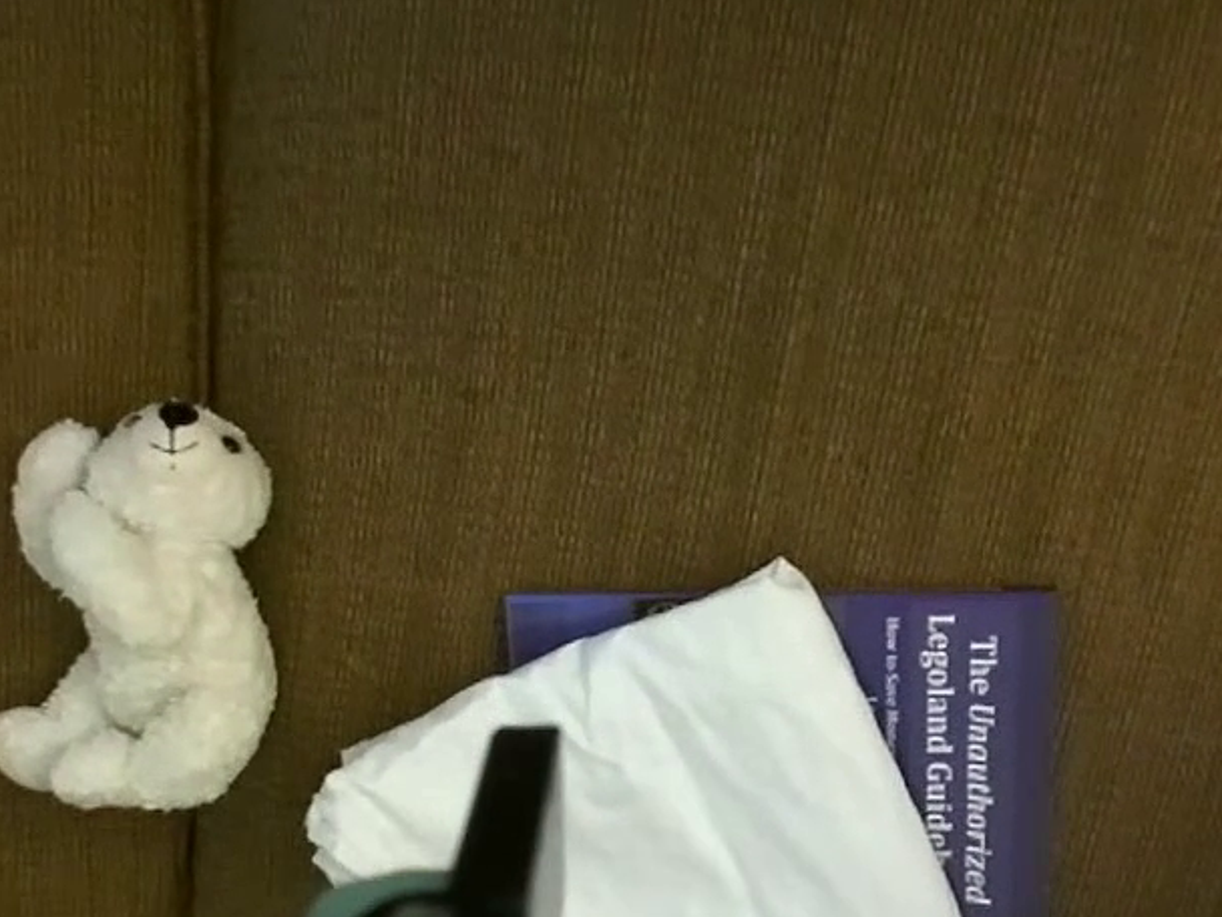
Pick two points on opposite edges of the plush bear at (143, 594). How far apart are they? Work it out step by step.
Real span ≈ 17.3 cm
Endpoints: (118, 809), (167, 400)
Span in pixels = √((167 - 118)² + (809 - 400)²) = 412 px
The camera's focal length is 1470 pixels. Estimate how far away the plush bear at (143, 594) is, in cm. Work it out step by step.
Distance = focal length × real span / span in pixels = 1470 × 17.3 / 412 = 61.7 cm
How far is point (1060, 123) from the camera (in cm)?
55.2
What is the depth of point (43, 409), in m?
0.631
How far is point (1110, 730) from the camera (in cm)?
61.7
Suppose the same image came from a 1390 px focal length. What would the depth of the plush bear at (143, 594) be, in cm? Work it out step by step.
Distance = focal length × real span / span in pixels = 1390 × 17.3 / 412 = 58.4 cm
